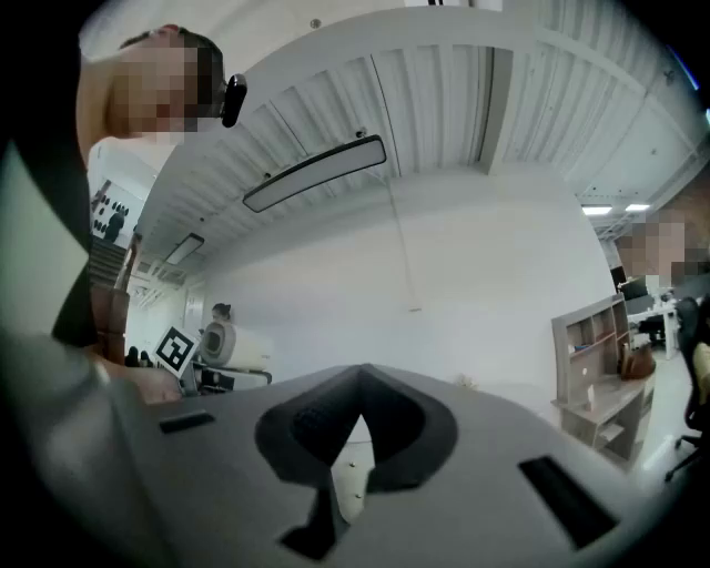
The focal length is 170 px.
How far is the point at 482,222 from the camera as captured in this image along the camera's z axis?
3.785 feet

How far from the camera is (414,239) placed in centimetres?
130.3

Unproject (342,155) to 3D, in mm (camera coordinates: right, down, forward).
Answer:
(-108, -826, 941)

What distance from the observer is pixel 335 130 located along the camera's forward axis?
3.446ft

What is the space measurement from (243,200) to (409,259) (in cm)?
145.1

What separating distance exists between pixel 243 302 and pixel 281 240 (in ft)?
2.826

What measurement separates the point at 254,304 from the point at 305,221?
3.557 ft

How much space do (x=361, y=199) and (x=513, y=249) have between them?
1.436 meters

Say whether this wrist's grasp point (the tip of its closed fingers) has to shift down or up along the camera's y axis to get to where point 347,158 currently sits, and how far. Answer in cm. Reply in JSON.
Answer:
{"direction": "up", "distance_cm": 87.5}

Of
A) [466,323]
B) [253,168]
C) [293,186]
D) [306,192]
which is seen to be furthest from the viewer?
[306,192]

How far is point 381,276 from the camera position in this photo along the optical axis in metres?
1.305

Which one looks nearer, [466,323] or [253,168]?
[466,323]

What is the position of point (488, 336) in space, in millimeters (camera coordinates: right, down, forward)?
(882, 371, 942)

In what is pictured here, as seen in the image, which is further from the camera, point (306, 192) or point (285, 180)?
point (306, 192)

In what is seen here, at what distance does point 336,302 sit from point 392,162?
139.6 cm

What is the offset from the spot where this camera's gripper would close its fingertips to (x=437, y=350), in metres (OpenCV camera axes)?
(0.543, 0.409, 0.926)

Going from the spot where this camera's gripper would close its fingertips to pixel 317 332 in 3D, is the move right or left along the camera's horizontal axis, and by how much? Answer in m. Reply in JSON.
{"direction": "left", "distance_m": 0.334}

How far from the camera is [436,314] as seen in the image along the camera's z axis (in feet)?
3.608

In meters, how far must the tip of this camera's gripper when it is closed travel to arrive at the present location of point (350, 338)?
1.203

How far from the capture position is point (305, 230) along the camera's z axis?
171.2 cm

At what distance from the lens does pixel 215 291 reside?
2.026 m

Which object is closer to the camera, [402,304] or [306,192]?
[402,304]

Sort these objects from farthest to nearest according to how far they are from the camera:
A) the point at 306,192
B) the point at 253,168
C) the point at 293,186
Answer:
the point at 306,192 > the point at 253,168 > the point at 293,186

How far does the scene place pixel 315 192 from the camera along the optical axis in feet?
5.414

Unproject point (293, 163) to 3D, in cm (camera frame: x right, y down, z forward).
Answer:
(-59.9, -108.8, 129.1)

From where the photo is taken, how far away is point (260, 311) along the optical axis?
5.310 feet

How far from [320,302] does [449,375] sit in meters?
1.142
